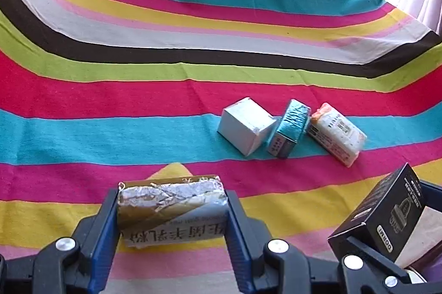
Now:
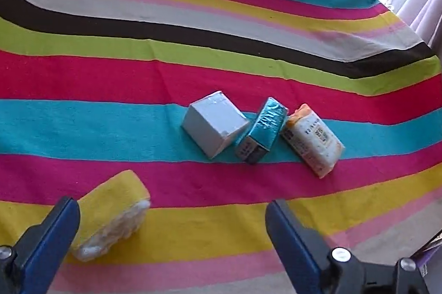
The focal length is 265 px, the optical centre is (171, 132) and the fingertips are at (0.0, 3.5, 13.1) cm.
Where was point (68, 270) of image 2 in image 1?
[122, 258]
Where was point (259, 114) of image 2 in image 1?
[284, 114]
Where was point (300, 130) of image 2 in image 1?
[323, 125]
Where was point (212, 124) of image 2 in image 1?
[244, 123]
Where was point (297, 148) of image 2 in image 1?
[323, 142]
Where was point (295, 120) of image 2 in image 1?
[318, 117]
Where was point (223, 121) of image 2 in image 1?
[254, 120]
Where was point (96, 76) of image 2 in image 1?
[139, 97]
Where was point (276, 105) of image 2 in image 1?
[299, 105]
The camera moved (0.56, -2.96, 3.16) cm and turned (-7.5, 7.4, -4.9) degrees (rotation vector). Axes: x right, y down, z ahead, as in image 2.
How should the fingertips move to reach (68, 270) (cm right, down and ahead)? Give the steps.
Match in image 1: (122, 258)
Lens distortion: too large to triangulate
Depth by eye: about 16.2 cm
Right of the camera: about -7.5 cm
Down from the camera: about 10.1 cm
Offset = (right, down, depth) - fingertips = (-7.5, 10.1, 16.2) - (0.0, 3.5, 13.1) = (-7.5, 6.6, 3.1) cm
Would the fingertips close on that exact spot? no
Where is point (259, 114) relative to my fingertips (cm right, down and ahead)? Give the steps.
Match in image 1: (284, 114)
Lens distortion: small
Corrected for the turn = (284, 114) rotated by (7.5, -7.4, 4.9) degrees = (249, 88)
Parallax in y = 88 - 114 = -26 px
Pixels from centre = 88 - 132 = -44 px
Depth = (focal length * move down - pixels from centre * move ahead) / parallax = (265 * (-2.96) - (-44) * 3.16) / (-26) = (-784.4 - (-139.04)) / (-26) = -645.36 / (-26) = 24.8 cm
Right of the camera: about 8.5 cm
Down from the camera: about -1.7 cm
Offset = (right, down, depth) - fingertips = (8.5, -1.7, 24.8) - (0.0, 3.5, 13.1) = (8.5, -5.2, 11.7) cm
Would the fingertips close on that exact spot? no
